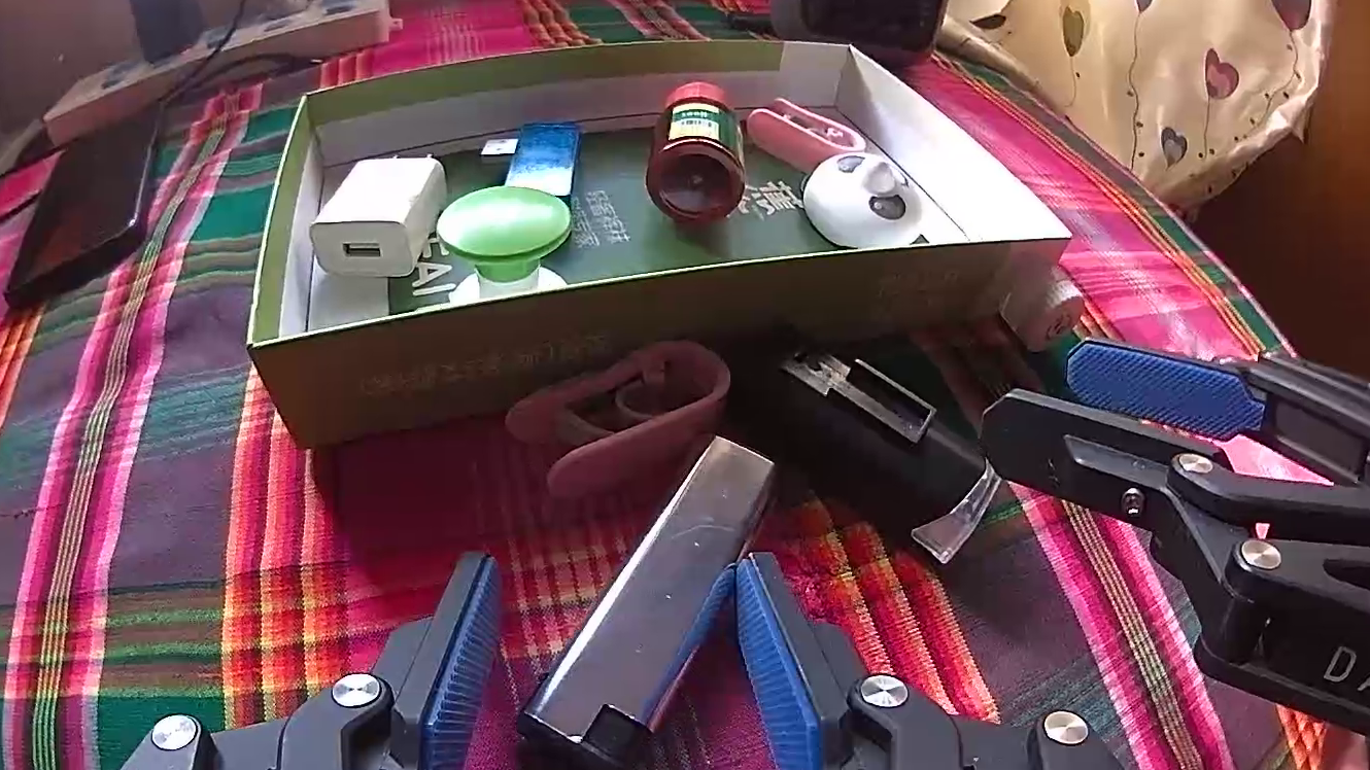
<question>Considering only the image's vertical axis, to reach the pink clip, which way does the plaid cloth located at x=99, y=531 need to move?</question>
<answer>Up.</answer>
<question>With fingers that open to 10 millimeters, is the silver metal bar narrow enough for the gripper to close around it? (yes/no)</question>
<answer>No.</answer>
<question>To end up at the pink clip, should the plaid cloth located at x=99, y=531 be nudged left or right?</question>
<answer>Right.</answer>
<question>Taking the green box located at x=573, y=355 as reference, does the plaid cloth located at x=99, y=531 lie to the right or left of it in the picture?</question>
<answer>Left.</answer>
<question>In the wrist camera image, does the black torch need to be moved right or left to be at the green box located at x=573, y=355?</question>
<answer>Left.</answer>
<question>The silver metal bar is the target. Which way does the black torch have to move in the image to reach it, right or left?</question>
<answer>Left.</answer>
